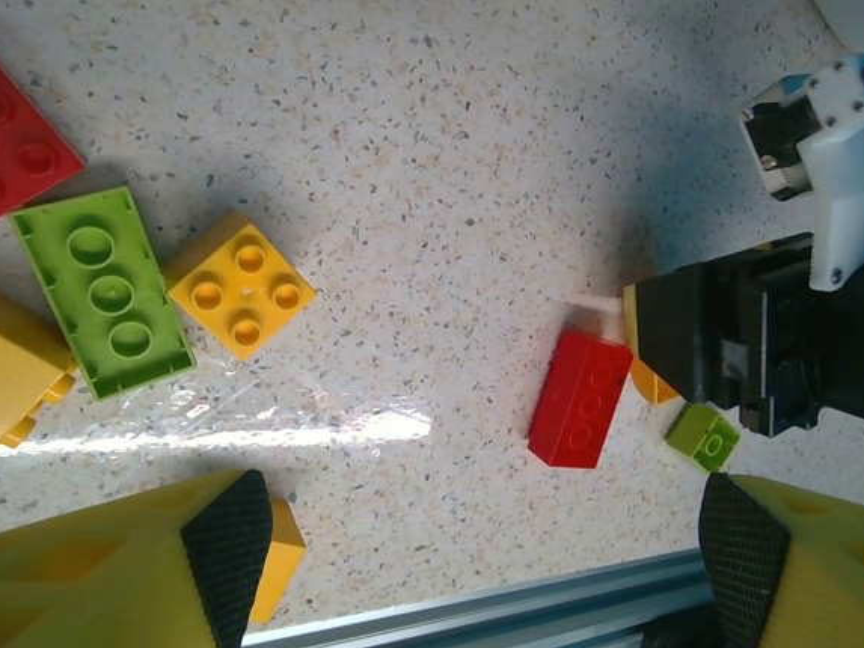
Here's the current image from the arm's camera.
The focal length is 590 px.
Operator: Relative to the green brick at (86,243), is the camera's pointing error a rightward one?
[A] no
[B] yes
Robot: B
Operator: In the camera's image, would moving the yellow brick at (229,279) straight to the left head it toward the green brick at (86,243)?
[A] yes
[B] no
Robot: A
